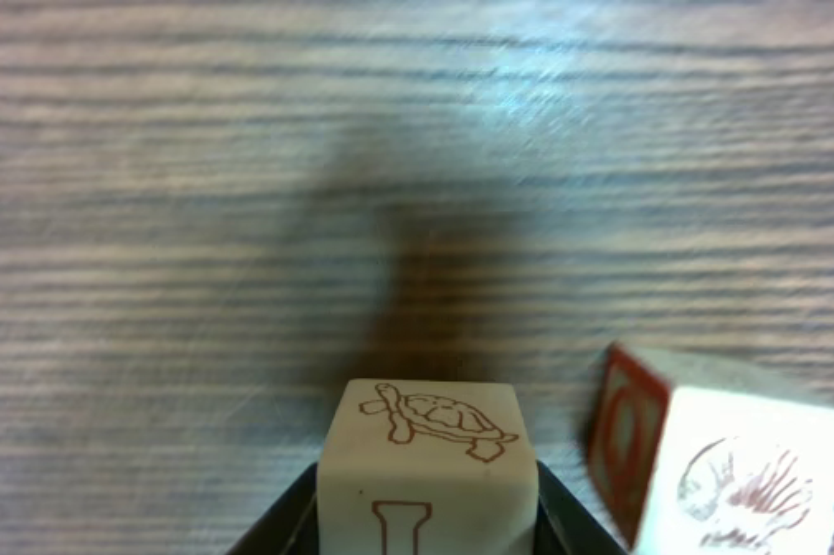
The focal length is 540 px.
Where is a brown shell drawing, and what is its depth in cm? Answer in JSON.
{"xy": [747, 494], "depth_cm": 8.3}
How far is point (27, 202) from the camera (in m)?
0.11
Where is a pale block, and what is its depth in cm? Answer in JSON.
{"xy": [426, 481], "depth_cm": 7.5}
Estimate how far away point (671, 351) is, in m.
0.11
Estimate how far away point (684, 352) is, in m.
0.11
